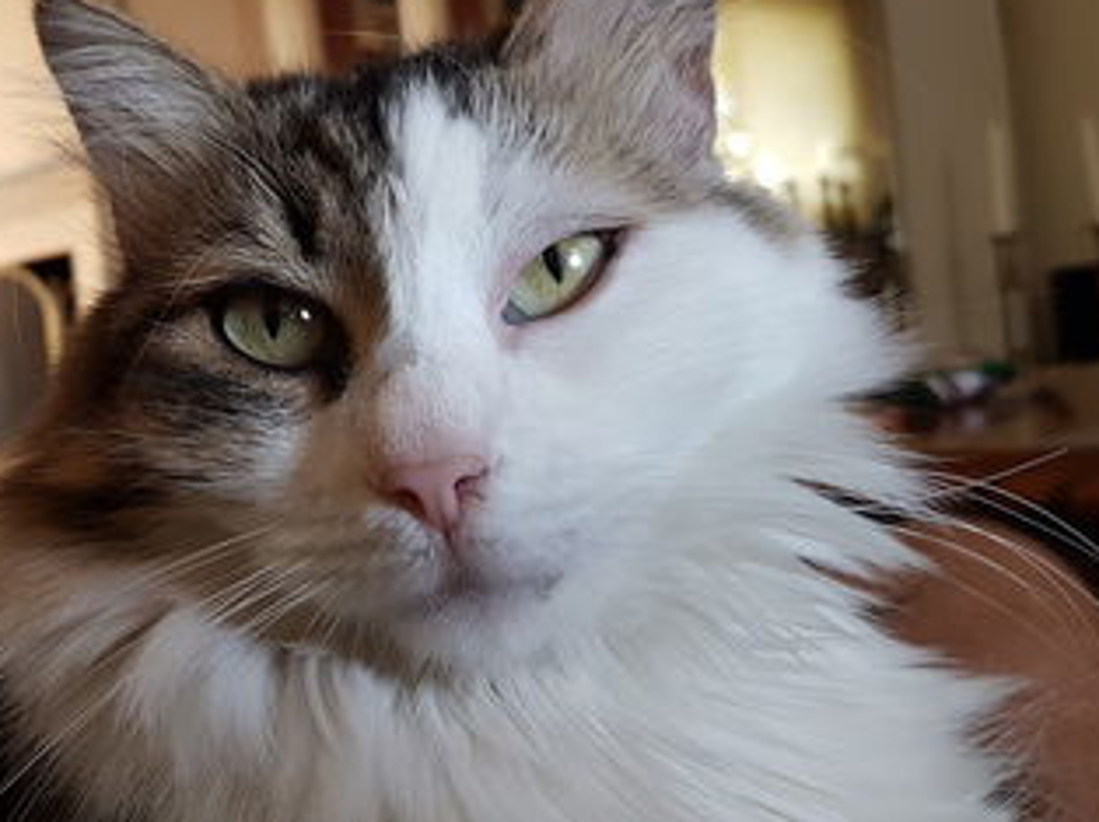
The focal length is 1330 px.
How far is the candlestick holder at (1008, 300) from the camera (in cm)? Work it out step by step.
Edge pixels: (1004, 226), (1018, 362)
True size ≈ 24.9 cm
Size in pixels = √((1018 − 1004)² + (362 − 226)²) = 137 px
Distance from the camera = focal length × true size ÷ size in pixels = 1330 × 24.9 ÷ 137 = 241.7 cm
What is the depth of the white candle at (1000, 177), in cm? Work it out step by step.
Edge pixels: (997, 120), (1005, 235)
True size ≈ 21.0 cm
Size in pixels = √((1005 − 997)² + (235 − 120)²) = 115 px
Distance from the camera = focal length × true size ÷ size in pixels = 1330 × 21.0 ÷ 115 = 242.9 cm
